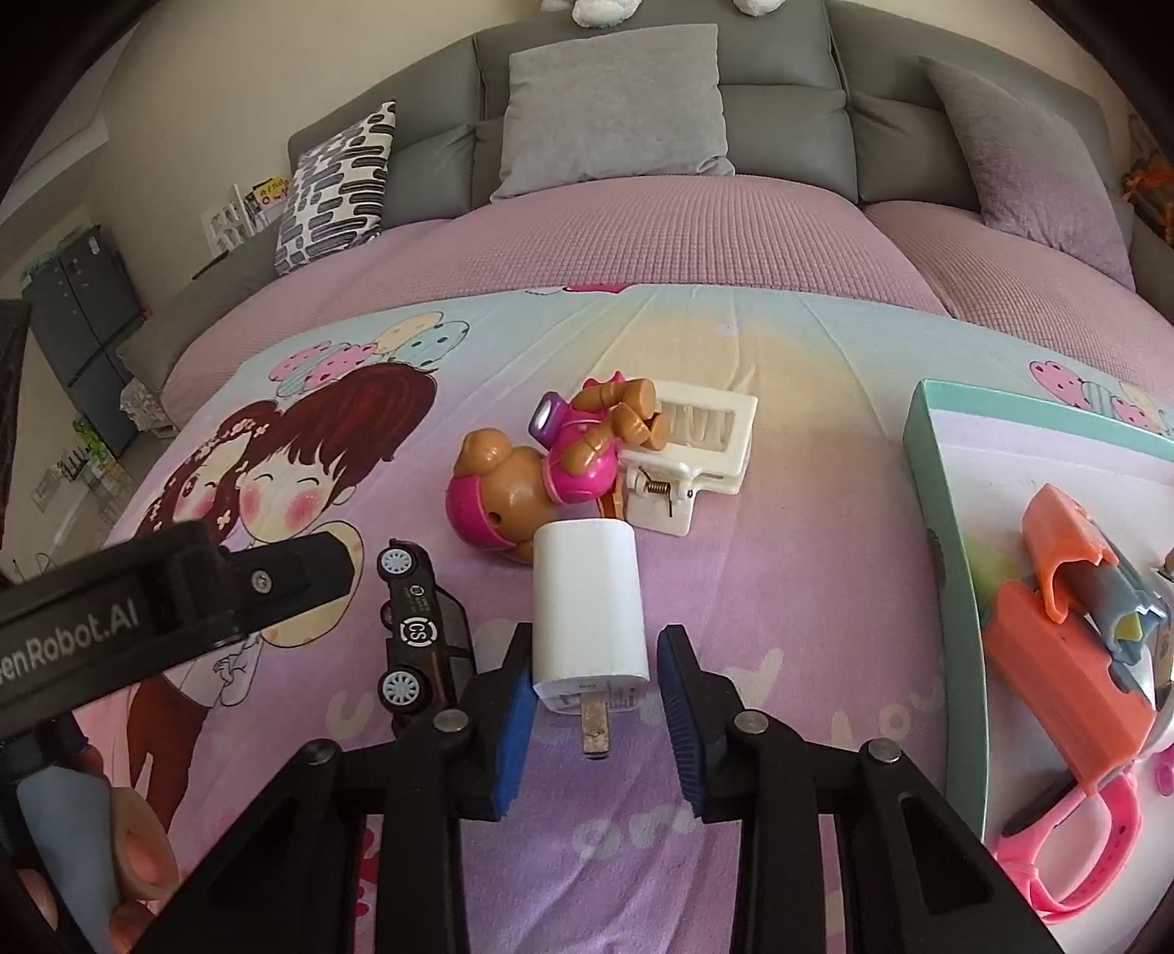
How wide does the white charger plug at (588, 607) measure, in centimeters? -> 2.6 cm.
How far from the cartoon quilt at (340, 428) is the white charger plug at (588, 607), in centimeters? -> 20.8 cm.
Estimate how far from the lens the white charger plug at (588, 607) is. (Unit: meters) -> 0.103 m.
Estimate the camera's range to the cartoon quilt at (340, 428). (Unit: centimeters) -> 23.0 cm.
